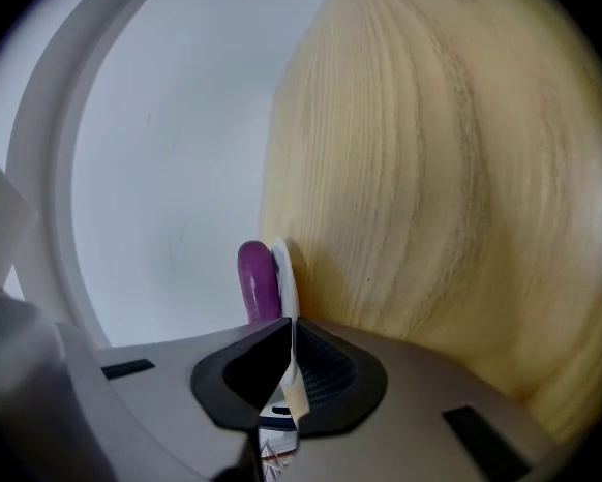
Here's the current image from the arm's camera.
Which is farther from the spot the photo was taken from, the surface at (213,300) or the surface at (212,128)? -> the surface at (213,300)
how far between the surface at (226,134) and the surface at (200,330) -> 59.8 cm
I'd like to know the distance between the surface at (161,133) and the surface at (212,128). -> 13.1 cm
Could you check if the surface at (200,330) is closer to the camera than 30 cm? -> no
Who's farther from the camera here, the surface at (176,142) or the surface at (334,154)? -> the surface at (176,142)
Report the depth value at the surface at (226,134). -> 31.4 cm
What's the depth to the surface at (161,133)? -> 25.2 cm
